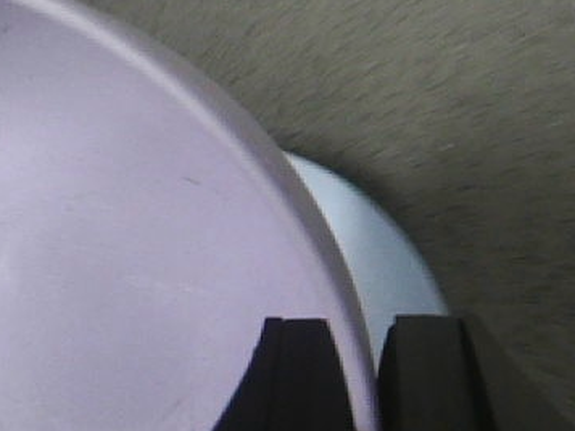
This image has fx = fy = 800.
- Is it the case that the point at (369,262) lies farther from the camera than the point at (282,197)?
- Yes
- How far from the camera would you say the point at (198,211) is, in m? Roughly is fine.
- 0.15m
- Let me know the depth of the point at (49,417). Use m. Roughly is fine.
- 0.17m
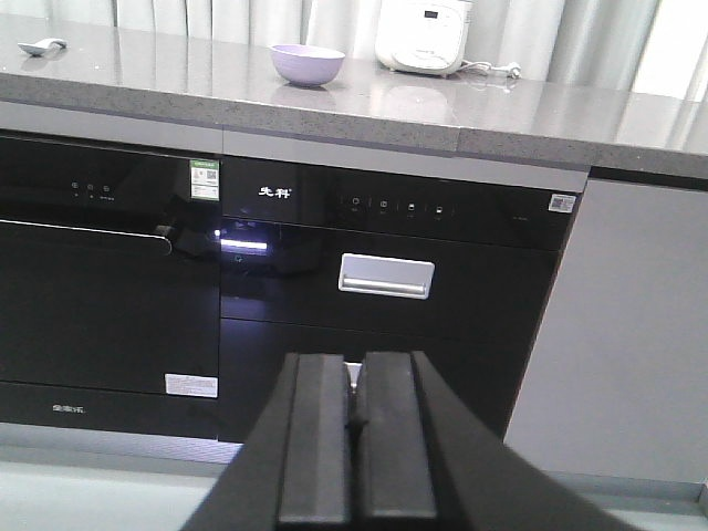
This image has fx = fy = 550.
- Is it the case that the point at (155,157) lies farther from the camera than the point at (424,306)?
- No
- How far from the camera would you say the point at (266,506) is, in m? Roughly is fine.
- 0.07m
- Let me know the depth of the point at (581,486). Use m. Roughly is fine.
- 1.25m
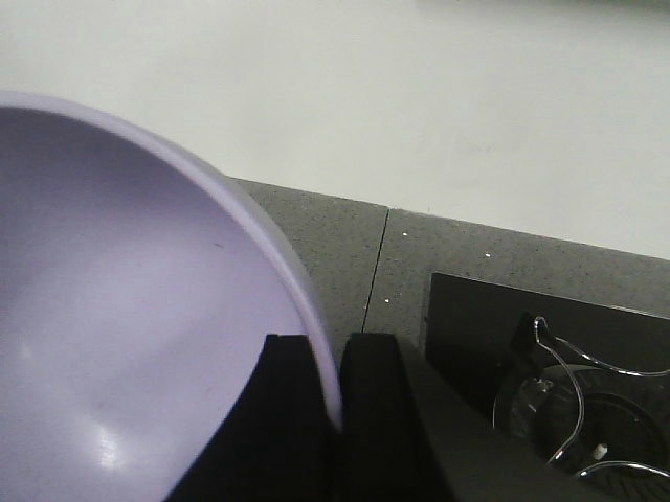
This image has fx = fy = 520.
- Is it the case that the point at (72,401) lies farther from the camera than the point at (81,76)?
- No
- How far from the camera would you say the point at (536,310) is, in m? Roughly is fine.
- 0.54m
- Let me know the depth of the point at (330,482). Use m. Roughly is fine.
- 0.07m
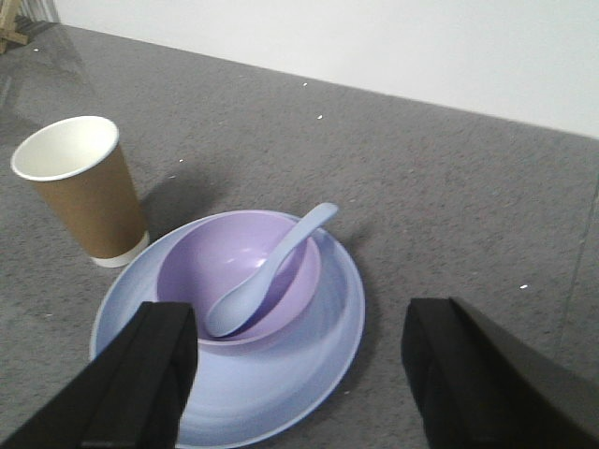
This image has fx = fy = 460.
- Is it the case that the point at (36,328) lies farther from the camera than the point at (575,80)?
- No
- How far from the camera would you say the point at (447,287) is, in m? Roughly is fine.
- 0.42m
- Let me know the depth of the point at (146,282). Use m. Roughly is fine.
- 0.43m
